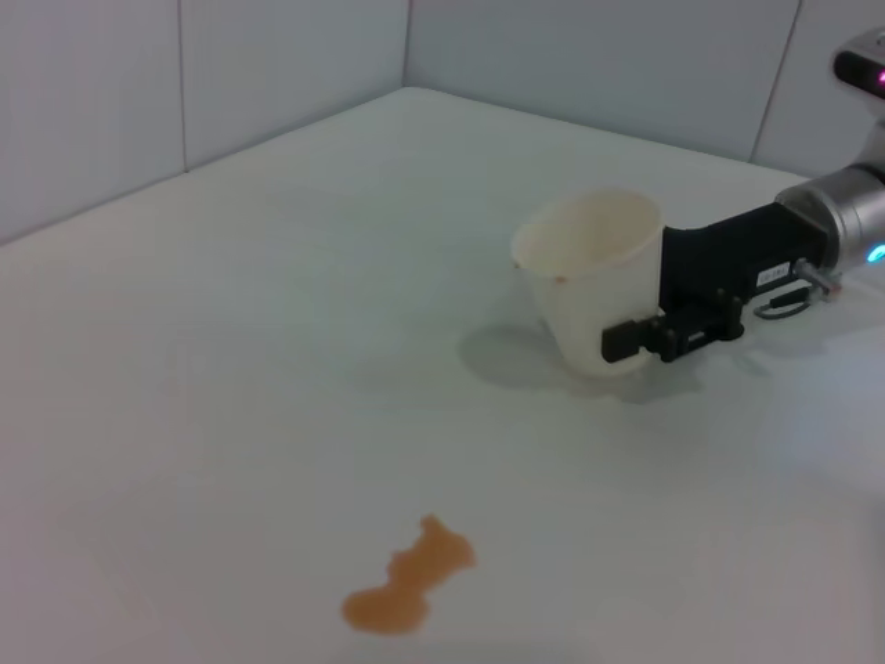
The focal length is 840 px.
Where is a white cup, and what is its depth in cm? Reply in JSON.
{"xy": [588, 255], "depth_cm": 45.3}
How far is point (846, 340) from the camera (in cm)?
54.5
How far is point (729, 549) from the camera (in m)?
0.364
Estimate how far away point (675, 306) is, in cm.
45.0
